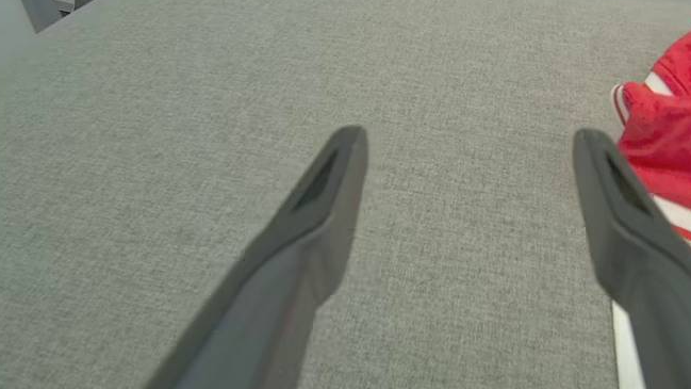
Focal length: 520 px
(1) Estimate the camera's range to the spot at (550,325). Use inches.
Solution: Estimated at 7.5 inches.
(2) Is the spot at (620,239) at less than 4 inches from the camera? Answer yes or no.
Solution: Yes.
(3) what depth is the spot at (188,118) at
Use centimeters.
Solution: About 28.5 centimeters.
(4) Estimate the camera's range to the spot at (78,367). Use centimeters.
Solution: It's roughly 20.4 centimeters from the lens.
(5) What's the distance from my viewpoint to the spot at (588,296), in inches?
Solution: It's roughly 7.7 inches from the lens.
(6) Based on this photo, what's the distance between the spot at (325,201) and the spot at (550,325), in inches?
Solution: Roughly 5.4 inches.
